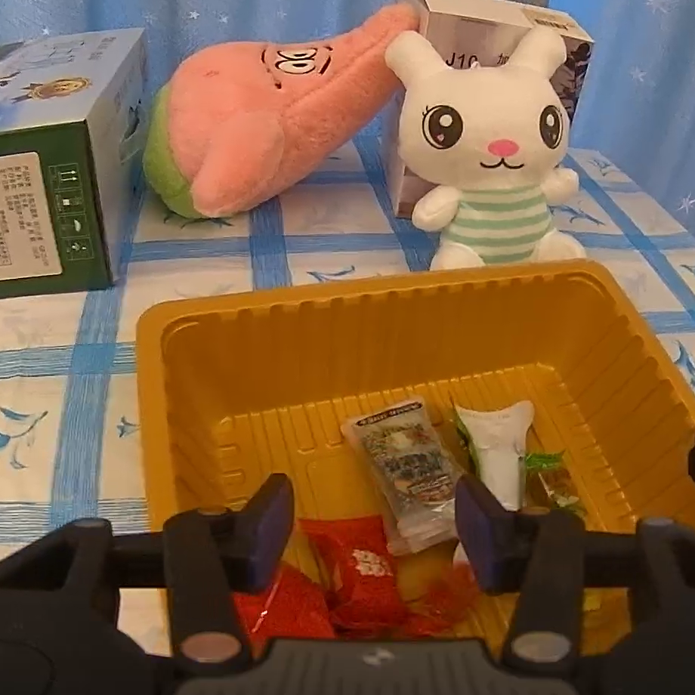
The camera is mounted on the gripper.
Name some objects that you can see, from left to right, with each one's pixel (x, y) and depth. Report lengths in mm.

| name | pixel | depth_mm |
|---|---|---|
| pink plush toy | [236, 125] | 362 |
| red snack packet | [294, 606] | 190 |
| red snack packet | [364, 598] | 214 |
| clear snack packet | [411, 466] | 261 |
| white bunny plush toy | [493, 140] | 339 |
| green snack packet | [549, 483] | 280 |

